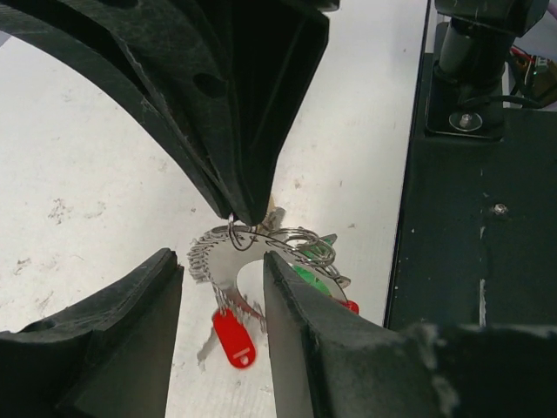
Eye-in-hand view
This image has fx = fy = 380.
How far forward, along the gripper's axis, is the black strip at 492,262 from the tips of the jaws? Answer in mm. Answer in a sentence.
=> Along where the gripper points, the separation between its tips and the black strip at 492,262 is 82mm.
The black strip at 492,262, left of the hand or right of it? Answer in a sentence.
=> To bring the tool in line with the black strip at 492,262, nudge it right.
